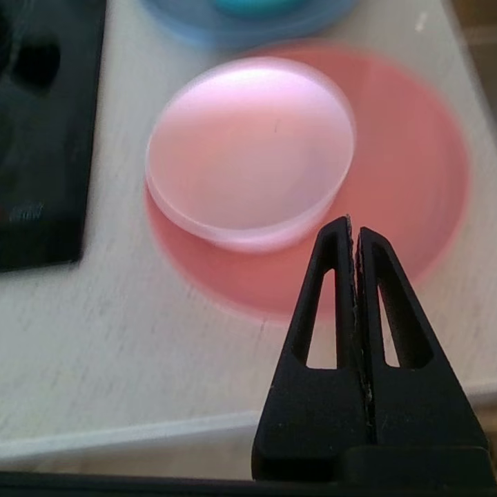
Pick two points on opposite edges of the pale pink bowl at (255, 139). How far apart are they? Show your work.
Actual size ≈ 12.7 cm
Edge pixels: (206, 239), (295, 61)
Apparent size = √((295 − 206)² + (239 − 61)²) = 199 px
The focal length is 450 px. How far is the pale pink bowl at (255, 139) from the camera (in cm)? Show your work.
Depth = focal length × actual size ÷ apparent size = 450 × 12.7 ÷ 199 = 28.7 cm
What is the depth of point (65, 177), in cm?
33.1
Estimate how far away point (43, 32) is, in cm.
38.6
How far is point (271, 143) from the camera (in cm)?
31.3
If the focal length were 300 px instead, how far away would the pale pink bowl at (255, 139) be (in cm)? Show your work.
Depth = focal length × actual size ÷ apparent size = 300 × 12.7 ÷ 199 = 19.1 cm
